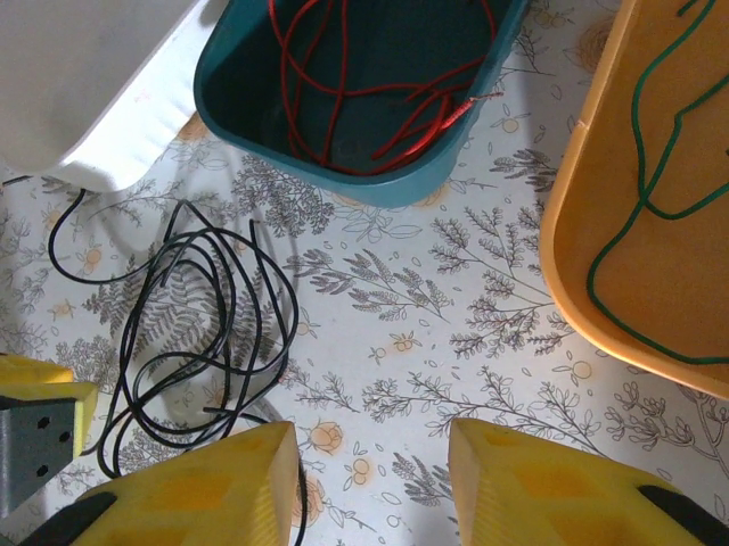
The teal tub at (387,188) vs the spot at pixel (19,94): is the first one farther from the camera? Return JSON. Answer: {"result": false}
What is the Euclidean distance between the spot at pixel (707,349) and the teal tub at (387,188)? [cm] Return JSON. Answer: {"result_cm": 17.6}
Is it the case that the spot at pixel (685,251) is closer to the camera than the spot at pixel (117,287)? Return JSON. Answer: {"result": true}
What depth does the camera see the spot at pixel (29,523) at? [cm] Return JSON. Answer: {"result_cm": 29.3}
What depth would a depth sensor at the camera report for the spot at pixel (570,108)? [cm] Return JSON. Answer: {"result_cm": 26.3}
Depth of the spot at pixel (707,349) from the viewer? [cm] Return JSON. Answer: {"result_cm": 21.5}
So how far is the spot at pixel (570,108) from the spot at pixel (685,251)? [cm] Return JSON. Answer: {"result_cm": 10.4}
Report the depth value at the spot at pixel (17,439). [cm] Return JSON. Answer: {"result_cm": 20.2}
